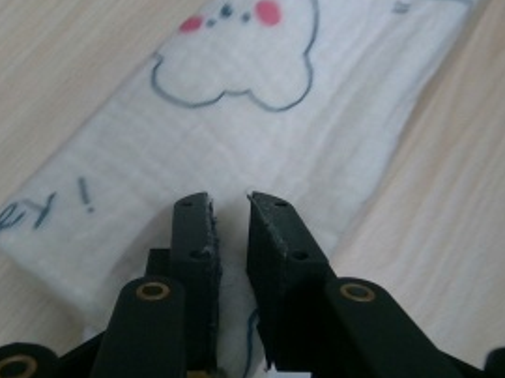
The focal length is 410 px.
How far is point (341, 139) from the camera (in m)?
0.12
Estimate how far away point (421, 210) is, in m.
0.13
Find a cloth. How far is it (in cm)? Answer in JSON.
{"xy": [264, 105], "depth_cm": 12.7}
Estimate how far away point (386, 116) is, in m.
0.14
